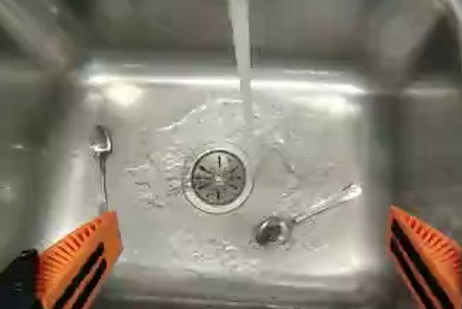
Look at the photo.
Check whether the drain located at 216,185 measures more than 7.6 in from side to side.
no
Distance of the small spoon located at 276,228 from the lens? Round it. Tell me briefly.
19 in or so.
